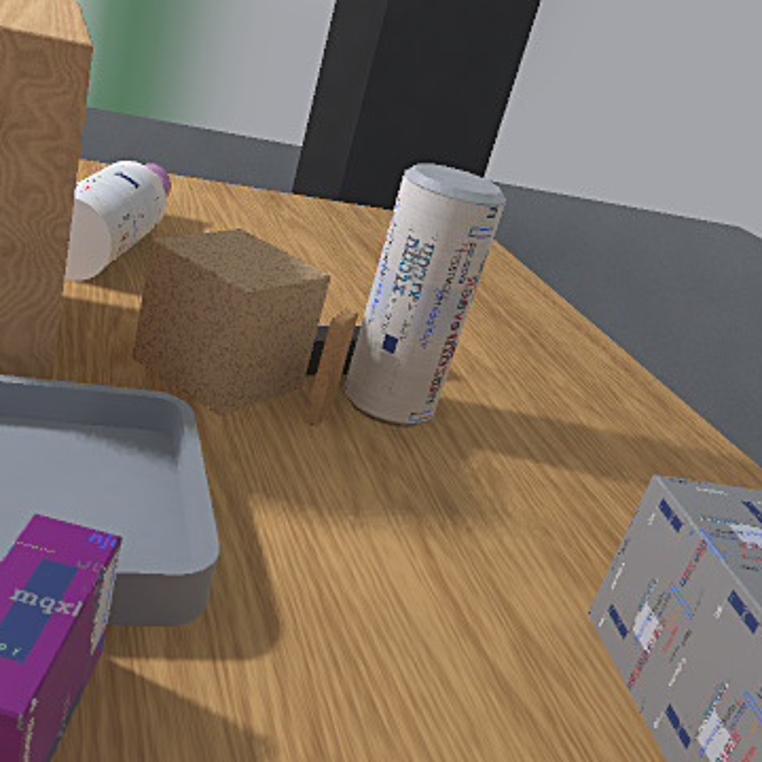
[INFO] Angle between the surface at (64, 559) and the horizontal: 0 deg
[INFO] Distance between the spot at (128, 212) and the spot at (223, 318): 17.4 cm
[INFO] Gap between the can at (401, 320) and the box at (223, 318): 2.3 cm
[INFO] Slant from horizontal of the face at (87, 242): 90 deg
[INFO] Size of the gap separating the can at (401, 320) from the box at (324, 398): 1.4 cm
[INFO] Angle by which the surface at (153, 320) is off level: 90 deg
